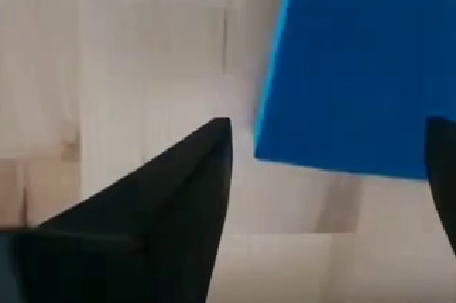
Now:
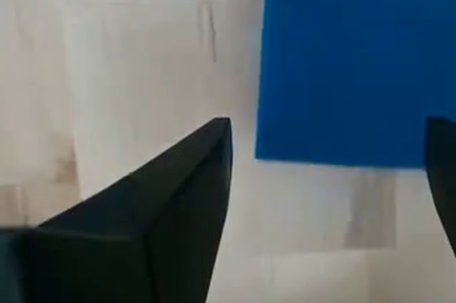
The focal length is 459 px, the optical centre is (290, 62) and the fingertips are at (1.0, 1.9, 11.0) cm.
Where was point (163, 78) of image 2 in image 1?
[175, 74]
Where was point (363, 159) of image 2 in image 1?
[350, 165]
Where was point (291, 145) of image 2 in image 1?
[289, 149]
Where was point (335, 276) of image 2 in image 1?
[303, 254]
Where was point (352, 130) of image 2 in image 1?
[341, 140]
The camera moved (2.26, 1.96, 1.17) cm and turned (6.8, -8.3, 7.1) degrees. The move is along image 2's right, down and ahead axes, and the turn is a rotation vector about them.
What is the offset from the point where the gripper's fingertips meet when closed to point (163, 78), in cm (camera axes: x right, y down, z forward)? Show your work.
Same point in image 1: (175, 74)
Lens distortion: small
Without the rotation = (175, 74) rotated by (-6.8, 8.3, -7.1) degrees = (248, 138)
Shift in x = 248 - 163 = 85 px
Pixels from centre = 248 - 290 = -42 px
Depth = (focal length * move right - pixels from centre * move ahead) / shift = (459 * 2.26 - (-42) * 1.17) / 85 = (1037.34 - (-49.14)) / 85 = 1086.48 / 85 = 12.8 cm
Right of the camera = (x - centre x) * depth / focal length = (163 - 290) * 12.8 / 459 = -3.5 cm
Down from the camera = (y - centre y) * depth / focal length = (78 - 62) * 12.8 / 459 = 0.4 cm
From the fingertips = (right, down, depth) - fingertips = (-3.5, 0.4, 12.8) - (1.0, 1.9, 11.0) = (-4.5, -1.5, 1.8) cm
Between the fingers? no
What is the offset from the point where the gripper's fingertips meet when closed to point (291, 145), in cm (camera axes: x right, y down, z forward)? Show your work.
Same point in image 1: (289, 149)
Lens distortion: small
Without the rotation = (289, 149) rotated by (-6.8, 8.3, -7.1) degrees = (372, 204)
Shift in x = 372 - 291 = 81 px
Pixels from centre = 372 - 290 = 82 px
Depth = (focal length * move right - pixels from centre * move ahead) / shift = (459 * 2.26 - 82 * 1.17) / 81 = (1037.34 - 95.94) / 81 = 941.4 / 81 = 11.6 cm
Right of the camera = (x - centre x) * depth / focal length = (291 - 290) * 11.6 / 459 = 0.0 cm
Down from the camera = (y - centre y) * depth / focal length = (145 - 62) * 11.6 / 459 = 2.1 cm
From the fingertips = (right, down, depth) - fingertips = (0.0, 2.1, 11.6) - (1.0, 1.9, 11.0) = (-1.0, 0.2, 0.6) cm
Between the fingers? maybe
